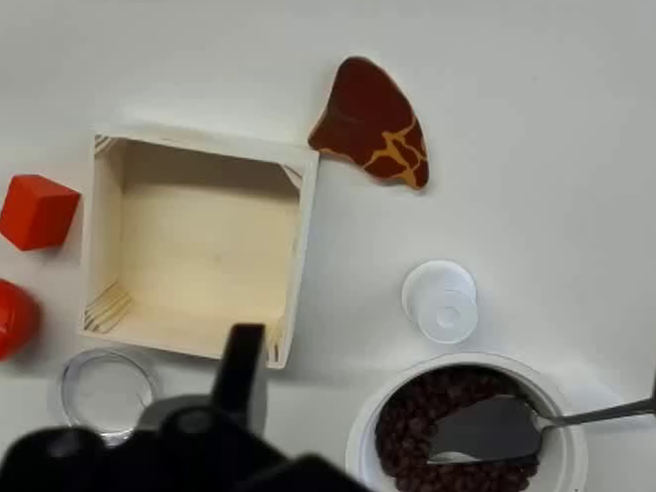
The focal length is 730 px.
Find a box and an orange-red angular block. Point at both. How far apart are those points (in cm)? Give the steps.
Box: at (200, 197), depth: about 49.0 cm
Orange-red angular block: at (41, 204), depth: about 46.5 cm
Gap in the image plane: about 9.7 cm
Depth gap = 49.0 - 46.5 = 2.5 cm
Total distance = sqrt(gap in the image plane^2 + depth gap^2) = sqrt(9.7^2 + 2.5^2) = 10.0 cm
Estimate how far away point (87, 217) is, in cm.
44.0
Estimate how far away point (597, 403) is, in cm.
51.5
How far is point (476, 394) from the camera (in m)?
0.491
